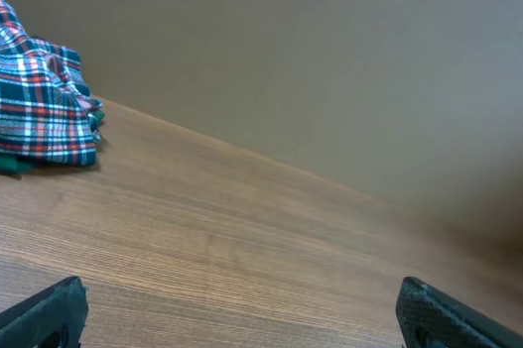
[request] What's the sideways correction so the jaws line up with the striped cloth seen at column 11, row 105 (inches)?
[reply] left 9 in
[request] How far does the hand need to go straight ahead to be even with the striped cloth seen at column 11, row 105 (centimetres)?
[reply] 24 cm
